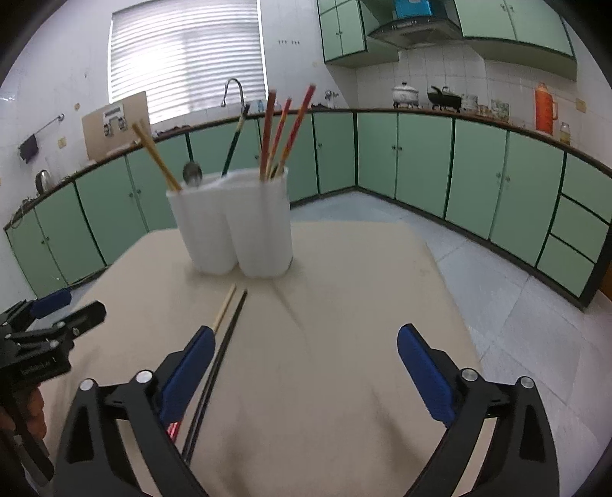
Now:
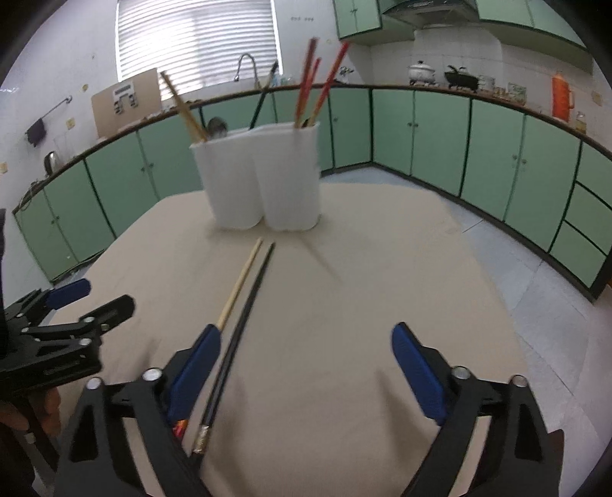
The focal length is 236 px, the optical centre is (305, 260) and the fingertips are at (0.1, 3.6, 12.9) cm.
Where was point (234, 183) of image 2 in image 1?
[208, 232]
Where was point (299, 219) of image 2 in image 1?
[270, 267]
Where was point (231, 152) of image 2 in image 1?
[204, 203]
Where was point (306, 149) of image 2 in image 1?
[274, 201]
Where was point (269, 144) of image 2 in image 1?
[239, 196]
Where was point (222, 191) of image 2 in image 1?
[197, 238]
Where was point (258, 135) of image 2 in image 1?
[228, 187]
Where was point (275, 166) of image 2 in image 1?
[245, 217]
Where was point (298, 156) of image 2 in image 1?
[266, 208]
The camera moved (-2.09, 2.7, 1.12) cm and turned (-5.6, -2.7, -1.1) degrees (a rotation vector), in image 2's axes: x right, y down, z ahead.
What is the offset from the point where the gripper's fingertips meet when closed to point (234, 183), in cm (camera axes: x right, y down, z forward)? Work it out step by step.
Same point in image 1: (208, 232)
Lens distortion: too large to triangulate
Depth by eye ~ 25.5 cm
Right of the camera ~ -8.3 cm
Down from the camera ~ -9.0 cm
Offset = (right, down, depth) - fingertips = (-8.3, -9.0, 25.5) - (0.1, 3.6, 12.9) = (-8.4, -12.6, 12.6) cm
Is that point where the fingertips would close? no
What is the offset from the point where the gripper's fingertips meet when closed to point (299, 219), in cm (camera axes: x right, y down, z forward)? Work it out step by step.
Same point in image 1: (270, 267)
Lens distortion: small
Corrected for the turn = (270, 267) rotated by (5.6, 2.7, 1.1) degrees = (281, 243)
Disparity in y = 243 - 219 = 24 px
Pixels from centre = 243 - 260 = -17 px
Depth = (focal length * move down - pixels from centre * move ahead) / disparity = (236 * 2.7 - (-17) * 1.12) / 24 = (637.2 - (-19.04)) / 24 = 656.24 / 24 = 27.3 cm
Right of the camera = (x - centre x) * depth / focal length = (299 - 305) * 27.3 / 236 = -0.7 cm
Down from the camera = (y - centre y) * depth / focal length = (219 - 260) * 27.3 / 236 = -4.7 cm
Offset = (right, down, depth) - fingertips = (-0.7, -4.7, 27.3) - (0.1, 3.6, 12.9) = (-0.8, -8.3, 14.4) cm
Is that point where the fingertips would close? no
